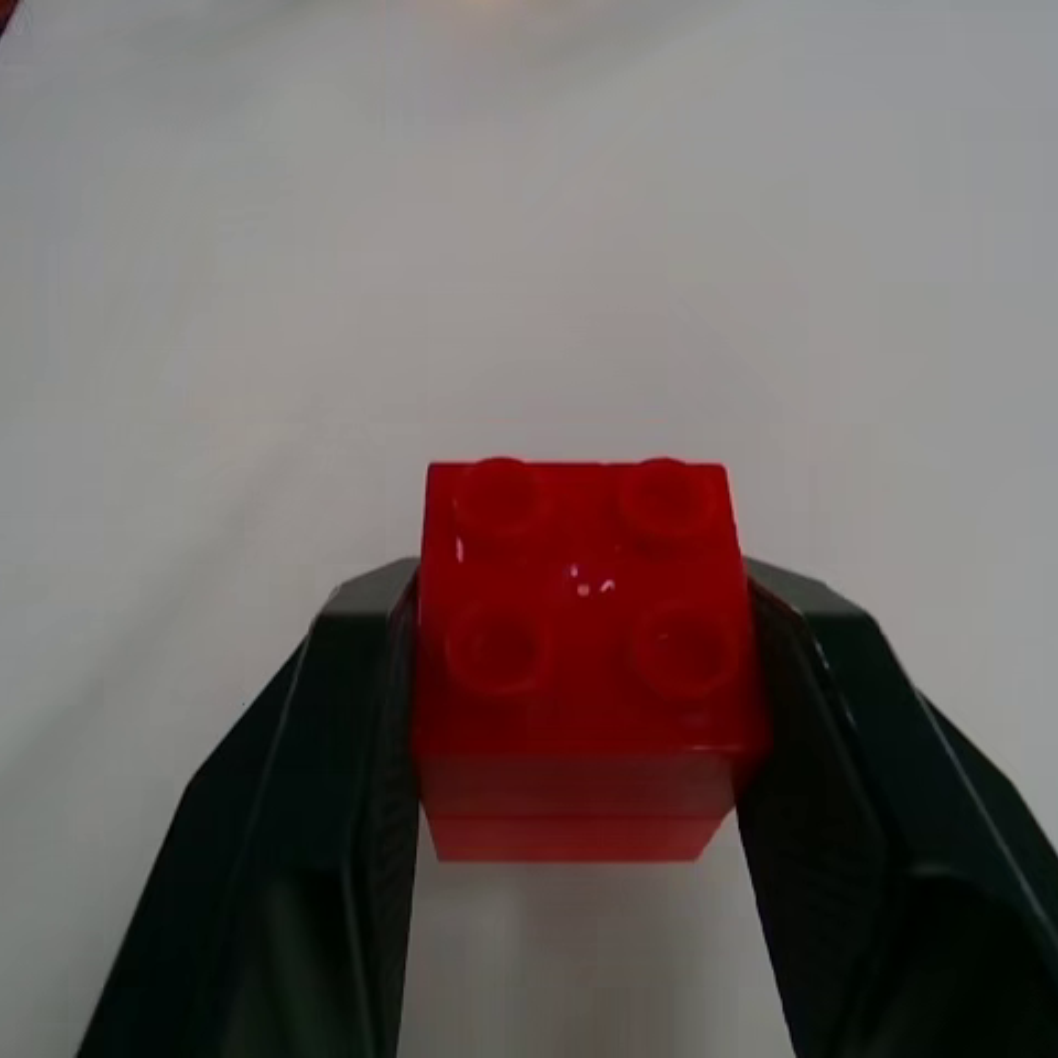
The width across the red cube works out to 1.2 in.
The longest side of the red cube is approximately 1.7 in.
